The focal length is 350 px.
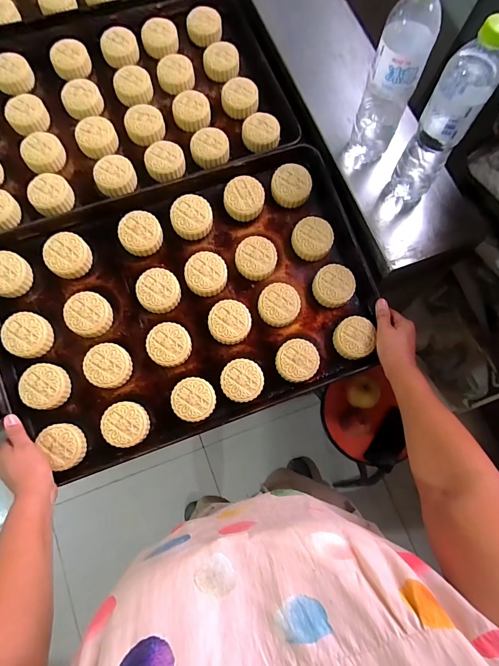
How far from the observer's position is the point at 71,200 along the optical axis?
2.071 feet

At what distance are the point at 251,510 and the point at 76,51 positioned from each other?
85.9 centimetres

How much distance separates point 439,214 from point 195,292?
0.415m

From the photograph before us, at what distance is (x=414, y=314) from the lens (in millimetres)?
956

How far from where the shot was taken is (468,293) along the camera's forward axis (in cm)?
74.5

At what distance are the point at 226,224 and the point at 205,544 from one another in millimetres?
501

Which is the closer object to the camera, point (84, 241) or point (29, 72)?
point (84, 241)

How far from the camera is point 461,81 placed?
439mm

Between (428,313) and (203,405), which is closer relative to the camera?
(203,405)

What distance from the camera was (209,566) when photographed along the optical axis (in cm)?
26.0

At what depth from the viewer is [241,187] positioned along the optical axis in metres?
0.608

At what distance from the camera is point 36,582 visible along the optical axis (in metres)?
0.344

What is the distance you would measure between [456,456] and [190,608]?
0.288 metres

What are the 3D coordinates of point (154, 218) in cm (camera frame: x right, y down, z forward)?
(-15.4, -18.1, 59.5)

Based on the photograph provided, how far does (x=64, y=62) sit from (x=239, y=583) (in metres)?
0.900

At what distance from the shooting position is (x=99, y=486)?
120.7 centimetres

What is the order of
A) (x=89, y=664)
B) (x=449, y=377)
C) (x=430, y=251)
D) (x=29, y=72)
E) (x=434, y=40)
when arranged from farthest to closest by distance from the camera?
1. (x=449, y=377)
2. (x=29, y=72)
3. (x=430, y=251)
4. (x=434, y=40)
5. (x=89, y=664)

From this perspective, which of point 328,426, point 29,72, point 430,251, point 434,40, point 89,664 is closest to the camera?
point 89,664

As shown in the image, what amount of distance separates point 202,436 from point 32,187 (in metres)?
0.964

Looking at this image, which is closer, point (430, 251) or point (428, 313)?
point (430, 251)

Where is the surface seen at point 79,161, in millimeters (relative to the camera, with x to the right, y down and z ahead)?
(-313, -310, 691)

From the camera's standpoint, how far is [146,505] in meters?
1.228

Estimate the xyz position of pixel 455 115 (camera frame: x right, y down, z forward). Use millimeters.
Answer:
(252, -262, 458)
